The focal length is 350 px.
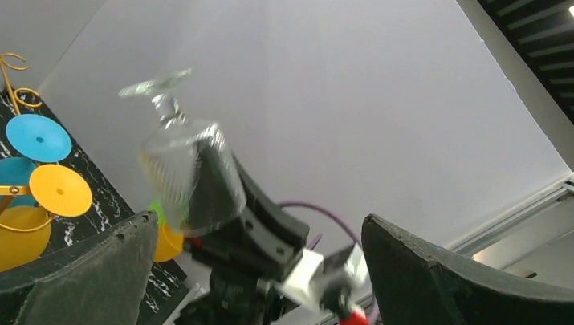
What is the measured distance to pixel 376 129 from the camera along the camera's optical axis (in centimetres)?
80.9

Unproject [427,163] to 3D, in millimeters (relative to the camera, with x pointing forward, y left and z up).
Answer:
(805, -316, -2)

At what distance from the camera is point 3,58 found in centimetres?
79.5

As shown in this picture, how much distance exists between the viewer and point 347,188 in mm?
852

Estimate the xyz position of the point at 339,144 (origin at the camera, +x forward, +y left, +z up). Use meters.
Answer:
(0.832, -0.123, 0.043)

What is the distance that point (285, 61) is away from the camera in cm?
81.5

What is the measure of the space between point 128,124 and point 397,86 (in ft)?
2.291

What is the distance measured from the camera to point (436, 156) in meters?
0.799

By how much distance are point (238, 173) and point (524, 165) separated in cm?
74.8

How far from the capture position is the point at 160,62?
0.879 metres

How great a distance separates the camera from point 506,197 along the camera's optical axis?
79.1 cm

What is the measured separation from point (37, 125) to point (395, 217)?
0.741 metres

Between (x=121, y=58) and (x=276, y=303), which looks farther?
(x=121, y=58)

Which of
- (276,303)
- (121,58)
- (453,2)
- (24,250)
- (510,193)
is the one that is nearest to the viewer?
(276,303)

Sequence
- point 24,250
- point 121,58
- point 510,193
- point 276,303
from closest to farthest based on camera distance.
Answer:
point 276,303, point 24,250, point 510,193, point 121,58

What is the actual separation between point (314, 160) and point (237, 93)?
0.249 m

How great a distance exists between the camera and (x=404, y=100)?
0.786 meters

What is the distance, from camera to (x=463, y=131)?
0.776 meters

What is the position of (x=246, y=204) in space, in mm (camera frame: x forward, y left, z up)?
(279, 33, -34)

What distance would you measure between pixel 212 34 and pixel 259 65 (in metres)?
0.140

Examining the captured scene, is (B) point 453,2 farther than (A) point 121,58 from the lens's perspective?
No

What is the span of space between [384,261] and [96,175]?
1.023m

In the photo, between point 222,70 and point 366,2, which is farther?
point 222,70
